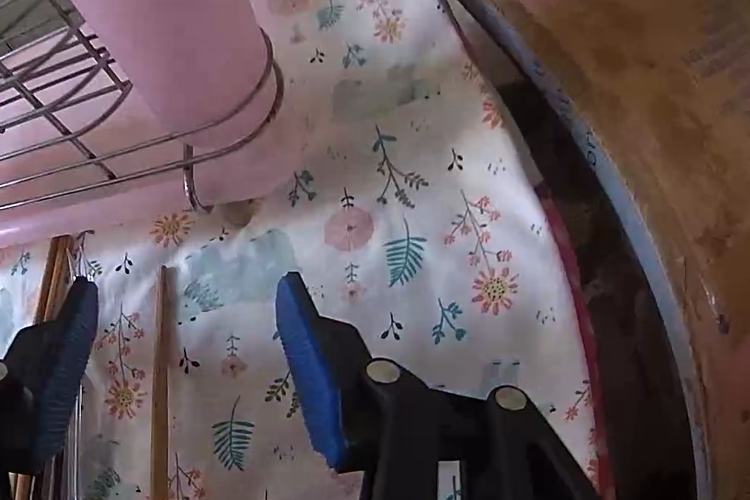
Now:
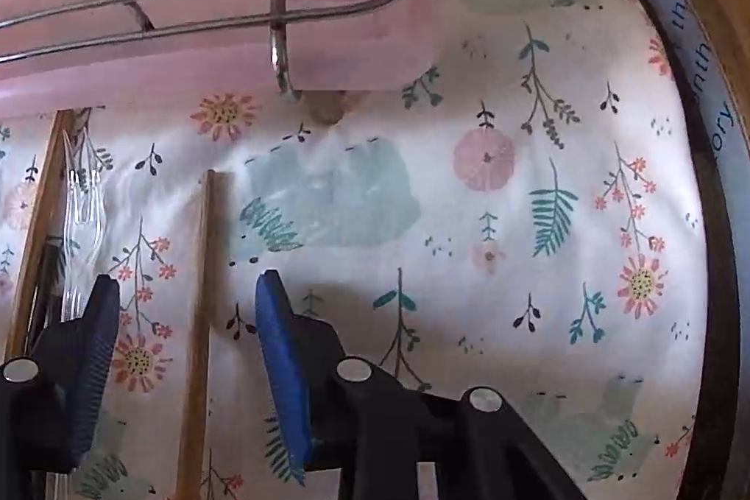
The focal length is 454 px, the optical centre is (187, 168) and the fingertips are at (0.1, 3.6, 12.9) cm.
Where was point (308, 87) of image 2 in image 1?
[213, 202]
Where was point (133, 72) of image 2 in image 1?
[107, 206]
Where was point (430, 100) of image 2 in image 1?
[308, 196]
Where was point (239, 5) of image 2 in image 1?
[166, 157]
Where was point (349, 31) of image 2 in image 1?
[233, 162]
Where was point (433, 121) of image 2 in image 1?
[310, 210]
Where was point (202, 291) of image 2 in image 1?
[161, 343]
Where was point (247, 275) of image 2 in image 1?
[189, 329]
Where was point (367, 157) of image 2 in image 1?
[266, 243]
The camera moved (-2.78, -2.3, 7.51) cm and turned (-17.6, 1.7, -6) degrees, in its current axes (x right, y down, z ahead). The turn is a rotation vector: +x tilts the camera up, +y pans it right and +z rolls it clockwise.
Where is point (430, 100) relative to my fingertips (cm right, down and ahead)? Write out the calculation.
In image 1: (308, 196)
Lens distortion: too large to triangulate
Estimated depth ≈ 13.4 cm
Right of the camera ≈ 8.1 cm
Down from the camera ≈ -2.3 cm
From the fingertips = (right, down, depth) − fingertips = (8.1, -2.3, 13.4) − (0.1, 3.6, 12.9) = (8.0, -5.9, 0.5) cm
Between the fingers? no
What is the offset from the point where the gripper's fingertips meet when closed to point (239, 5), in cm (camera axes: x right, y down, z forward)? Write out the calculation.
In image 1: (166, 157)
Lens distortion: small
Corrected for the turn = (166, 157) rotated by (17.6, -1.7, 6) degrees = (160, 9)
Shift in x = 160 − 239 = -79 px
Pixels from centre = 160 − 187 = -27 px
Depth = (focal length × move right − pixels from centre × move ahead) ÷ shift = (454 × (-2.78) − (-27) × 7.51) ÷ (-79) = (-1262.12 − (-202.77)) ÷ (-79) = -1059.35 ÷ (-79) = 13.4 cm
Right of the camera ≈ 1.6 cm
Down from the camera ≈ -5.1 cm
From the fingertips = (right, down, depth) − fingertips = (1.6, -5.1, 13.4) − (0.1, 3.6, 12.9) = (1.5, -8.7, 0.5) cm
Between the fingers? no
